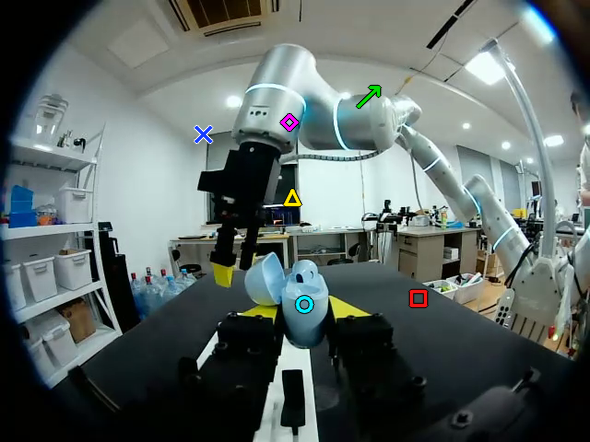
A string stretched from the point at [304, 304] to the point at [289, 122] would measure 0.7 feet.
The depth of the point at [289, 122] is 0.8 feet.
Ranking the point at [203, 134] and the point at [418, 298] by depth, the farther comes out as the point at [203, 134].
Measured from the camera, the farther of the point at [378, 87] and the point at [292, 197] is the point at [292, 197].
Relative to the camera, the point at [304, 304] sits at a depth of 0.3 feet.
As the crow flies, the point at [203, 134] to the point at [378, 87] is 9.3 feet.
